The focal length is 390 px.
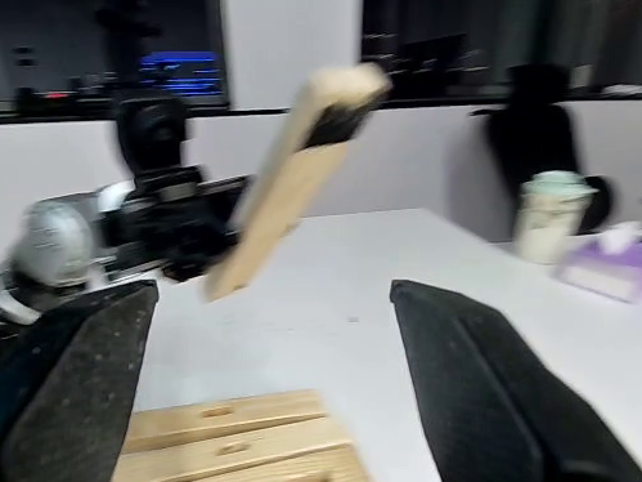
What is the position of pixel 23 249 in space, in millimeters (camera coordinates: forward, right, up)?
(286, -230, -6)

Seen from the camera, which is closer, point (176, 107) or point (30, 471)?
point (30, 471)

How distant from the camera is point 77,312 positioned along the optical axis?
6.8 centimetres

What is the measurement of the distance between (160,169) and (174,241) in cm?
4.8

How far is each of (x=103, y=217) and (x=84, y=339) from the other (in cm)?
23.5

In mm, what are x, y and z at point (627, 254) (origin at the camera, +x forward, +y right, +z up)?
(616, 451, -22)

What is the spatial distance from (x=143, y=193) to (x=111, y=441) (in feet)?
0.598

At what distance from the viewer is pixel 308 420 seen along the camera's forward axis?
13.98 inches

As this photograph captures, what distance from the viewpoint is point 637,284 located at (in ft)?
1.953

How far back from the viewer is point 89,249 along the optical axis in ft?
0.917

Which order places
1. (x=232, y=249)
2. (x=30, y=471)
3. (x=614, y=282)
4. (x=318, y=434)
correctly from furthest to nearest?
(x=614, y=282), (x=318, y=434), (x=232, y=249), (x=30, y=471)

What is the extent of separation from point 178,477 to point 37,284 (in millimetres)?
193

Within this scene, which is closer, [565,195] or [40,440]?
[40,440]

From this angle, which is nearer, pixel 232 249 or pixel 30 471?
pixel 30 471

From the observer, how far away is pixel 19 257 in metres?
0.290

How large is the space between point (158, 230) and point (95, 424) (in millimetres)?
166

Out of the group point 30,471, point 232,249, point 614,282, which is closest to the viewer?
point 30,471

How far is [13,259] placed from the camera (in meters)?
0.297

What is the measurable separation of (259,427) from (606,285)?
1.829 ft

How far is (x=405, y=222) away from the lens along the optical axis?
909mm

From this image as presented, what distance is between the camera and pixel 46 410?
53mm

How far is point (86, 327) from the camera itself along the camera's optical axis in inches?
2.56

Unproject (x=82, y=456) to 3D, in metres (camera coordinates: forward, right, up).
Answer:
(0.061, -0.040, -0.036)
